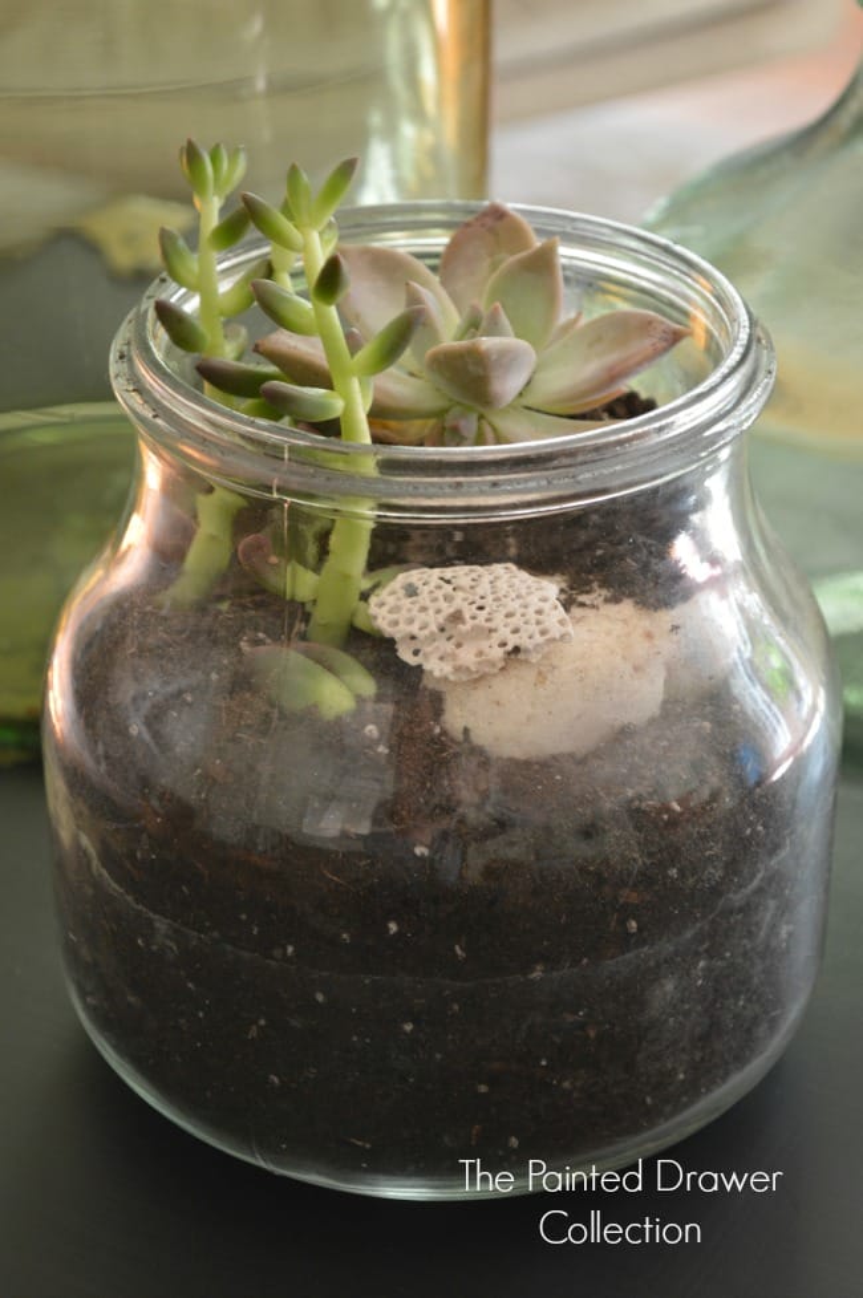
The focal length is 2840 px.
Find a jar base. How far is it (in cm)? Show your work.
Pixel: (457, 1181)
Endpoints: (159, 1112), (765, 1075)
Size in the image = √((765 − 159)² + (1112 − 1075)²) = 607 px
True size ≈ 10.4 cm
Distance from the camera = focal length × true size ÷ size in the image = 2840 × 10.4 ÷ 607 = 48.7 cm
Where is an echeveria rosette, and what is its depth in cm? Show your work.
Pixel: (481, 339)
Endpoints: (270, 335), (672, 347)
Size in the image = √((672 − 270)² + (347 − 335)²) = 402 px
True size ≈ 6.9 cm
Distance from the camera = focal length × true size ÷ size in the image = 2840 × 6.9 ÷ 402 = 48.7 cm
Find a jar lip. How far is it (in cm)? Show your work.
Pixel: (462, 466)
Endpoints: (128, 408), (770, 360)
Size in the image = √((770 − 128)² + (408 − 360)²) = 644 px
True size ≈ 10.4 cm
Distance from the camera = focal length × true size ÷ size in the image = 2840 × 10.4 ÷ 644 = 45.9 cm
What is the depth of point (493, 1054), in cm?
45.8
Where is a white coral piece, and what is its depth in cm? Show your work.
Pixel: (568, 688)
Endpoints: (454, 735), (672, 640)
Size in the image = √((672 − 454)² + (735 − 640)²) = 238 px
True size ≈ 3.8 cm
Distance from the camera = focal length × true size ÷ size in the image = 2840 × 3.8 ÷ 238 = 45.3 cm
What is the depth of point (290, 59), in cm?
59.6
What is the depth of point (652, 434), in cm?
45.3
